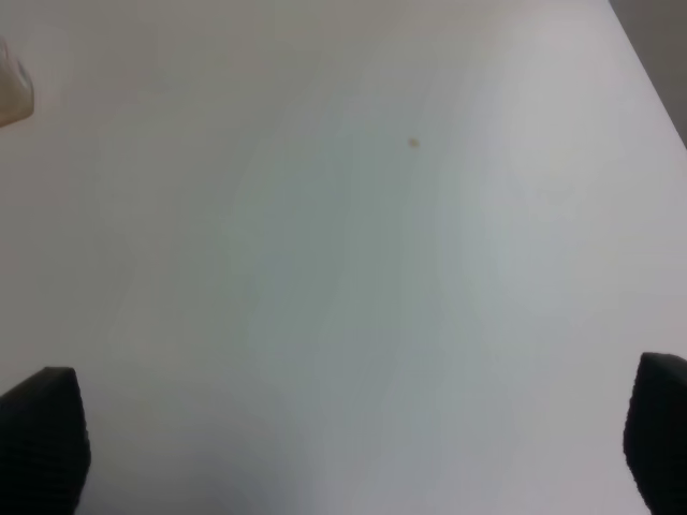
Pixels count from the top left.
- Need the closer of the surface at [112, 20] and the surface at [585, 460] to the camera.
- The surface at [585, 460]
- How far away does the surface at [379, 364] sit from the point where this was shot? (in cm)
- 36.4 cm
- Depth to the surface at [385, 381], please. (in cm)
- 35.8 cm
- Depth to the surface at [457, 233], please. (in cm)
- 41.0 cm
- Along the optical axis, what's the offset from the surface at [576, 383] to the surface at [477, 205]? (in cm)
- 6.5 cm
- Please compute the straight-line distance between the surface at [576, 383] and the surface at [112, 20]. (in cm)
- 44.6 cm
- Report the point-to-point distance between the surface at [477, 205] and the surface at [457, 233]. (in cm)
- 2.6 cm
